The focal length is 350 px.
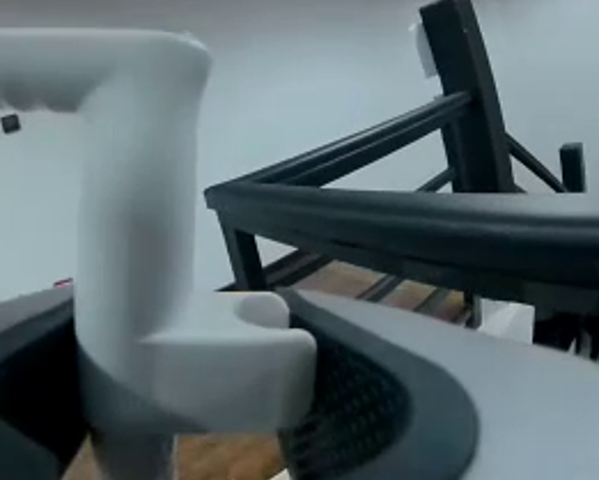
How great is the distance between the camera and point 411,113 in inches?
39.09

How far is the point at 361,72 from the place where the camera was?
272.3 cm

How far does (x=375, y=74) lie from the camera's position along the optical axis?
2832 millimetres

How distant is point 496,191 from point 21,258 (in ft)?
7.203

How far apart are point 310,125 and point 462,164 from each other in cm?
147.1

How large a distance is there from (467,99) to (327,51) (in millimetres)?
1637

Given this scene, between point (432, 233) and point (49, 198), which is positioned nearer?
point (432, 233)

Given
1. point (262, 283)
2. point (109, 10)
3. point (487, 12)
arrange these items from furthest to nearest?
point (487, 12) → point (109, 10) → point (262, 283)

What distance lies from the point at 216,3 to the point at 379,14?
170.9cm

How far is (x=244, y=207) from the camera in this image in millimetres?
588

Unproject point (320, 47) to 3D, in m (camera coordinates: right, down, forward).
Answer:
(0.222, -1.431, 2.406)

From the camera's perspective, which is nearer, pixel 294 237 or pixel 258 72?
pixel 294 237

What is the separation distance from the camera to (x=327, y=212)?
1.386 feet

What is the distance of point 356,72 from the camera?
2.687 metres

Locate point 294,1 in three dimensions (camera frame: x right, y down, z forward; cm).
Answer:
(5.4, -172.6, 218.3)

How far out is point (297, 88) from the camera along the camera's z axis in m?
2.335

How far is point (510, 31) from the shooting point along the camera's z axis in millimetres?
4217

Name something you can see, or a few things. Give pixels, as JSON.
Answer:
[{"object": "handle", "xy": [127, 226]}]
